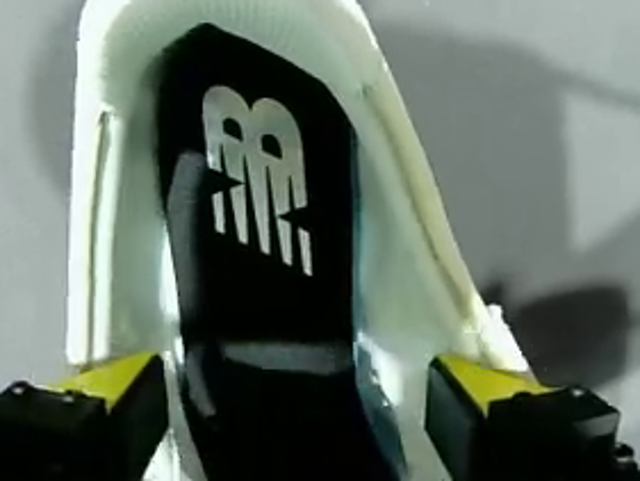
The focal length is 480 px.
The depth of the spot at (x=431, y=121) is 18.6 centimeters.
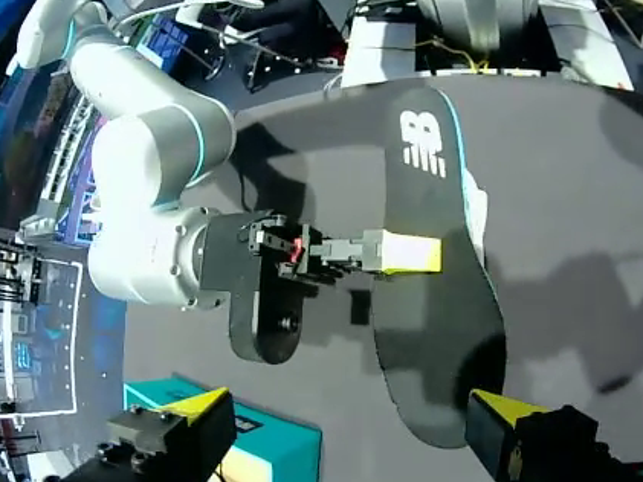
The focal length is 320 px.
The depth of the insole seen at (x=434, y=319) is 19.3 centimeters.
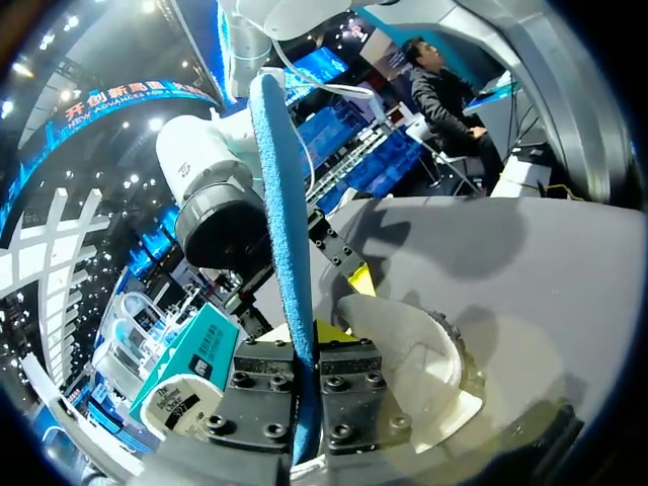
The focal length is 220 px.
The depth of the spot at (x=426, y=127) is 132.0 centimeters.
